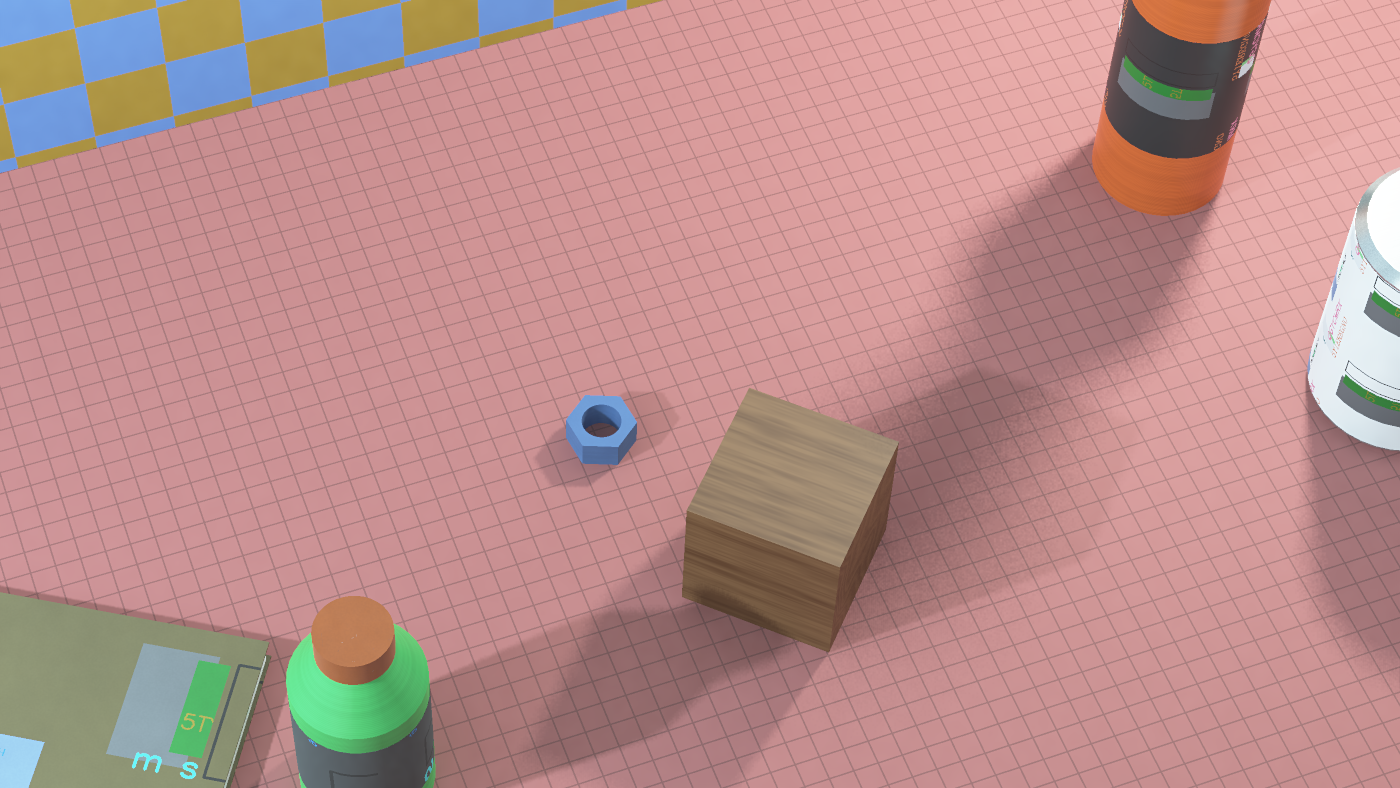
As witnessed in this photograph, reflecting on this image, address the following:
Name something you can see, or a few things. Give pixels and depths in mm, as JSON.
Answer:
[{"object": "block", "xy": [788, 519], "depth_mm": 1244}, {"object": "bottle", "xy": [360, 701], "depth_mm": 1164}]

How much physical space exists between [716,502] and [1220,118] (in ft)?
0.974

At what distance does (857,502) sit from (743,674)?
8.7 cm

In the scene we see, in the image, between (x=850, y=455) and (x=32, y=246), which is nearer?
(x=850, y=455)

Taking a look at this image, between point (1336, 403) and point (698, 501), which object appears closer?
point (698, 501)

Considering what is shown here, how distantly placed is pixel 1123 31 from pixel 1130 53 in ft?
0.033

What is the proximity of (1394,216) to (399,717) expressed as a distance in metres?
0.447

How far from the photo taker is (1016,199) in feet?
4.666

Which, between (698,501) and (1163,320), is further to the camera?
(1163,320)

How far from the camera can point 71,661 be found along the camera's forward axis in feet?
4.122

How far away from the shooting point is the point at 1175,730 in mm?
1269

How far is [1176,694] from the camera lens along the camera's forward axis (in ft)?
4.194

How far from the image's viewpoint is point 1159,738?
126.7cm

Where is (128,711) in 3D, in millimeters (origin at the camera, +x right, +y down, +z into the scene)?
(-223, 124, 1245)

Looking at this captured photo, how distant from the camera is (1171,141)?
1.378m

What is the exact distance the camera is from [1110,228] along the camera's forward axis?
4.641ft

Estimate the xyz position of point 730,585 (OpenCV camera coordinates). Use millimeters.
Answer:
(12, 76, 1275)

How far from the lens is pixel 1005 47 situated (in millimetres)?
1474
